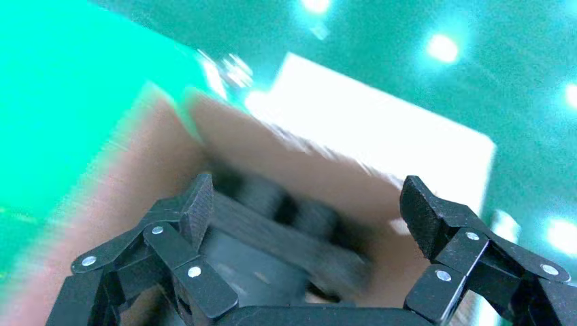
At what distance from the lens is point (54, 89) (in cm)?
47.1

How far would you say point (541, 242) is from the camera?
0.436m

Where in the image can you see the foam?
[272,225]

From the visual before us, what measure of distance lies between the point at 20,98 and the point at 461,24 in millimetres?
744

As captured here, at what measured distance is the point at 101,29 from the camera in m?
0.500

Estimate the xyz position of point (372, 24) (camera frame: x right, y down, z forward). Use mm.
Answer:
(143, -248, 514)

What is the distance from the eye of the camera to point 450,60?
502 millimetres

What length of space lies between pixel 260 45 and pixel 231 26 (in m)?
0.064

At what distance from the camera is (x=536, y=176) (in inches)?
18.09

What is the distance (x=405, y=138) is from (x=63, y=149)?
1.728 feet

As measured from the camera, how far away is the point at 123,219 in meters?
0.266

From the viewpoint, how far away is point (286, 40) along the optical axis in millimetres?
503

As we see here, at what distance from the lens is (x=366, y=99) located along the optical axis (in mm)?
481

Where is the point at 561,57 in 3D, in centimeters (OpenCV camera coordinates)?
(46.7, -18.9, 50.8)

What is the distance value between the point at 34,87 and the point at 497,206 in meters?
0.749
